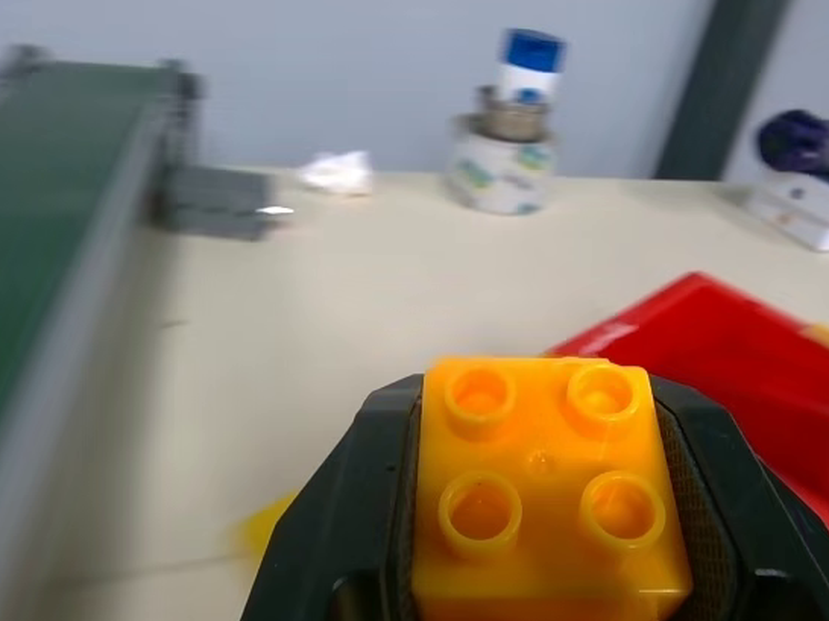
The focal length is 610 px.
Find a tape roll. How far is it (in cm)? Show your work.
Position in the image: (497, 176)
Opposite edges: (453, 156), (549, 180)
Size in pixels = √((549 − 453)² + (180 − 156)²) = 99 px
Real size ≈ 8.5 cm
Depth = focal length × real size / size in pixels = 610 × 8.5 / 99 = 52.4 cm
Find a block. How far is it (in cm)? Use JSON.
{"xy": [548, 533], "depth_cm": 7.1}
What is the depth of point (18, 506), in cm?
14.4
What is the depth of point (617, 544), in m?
0.067
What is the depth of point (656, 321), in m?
0.256
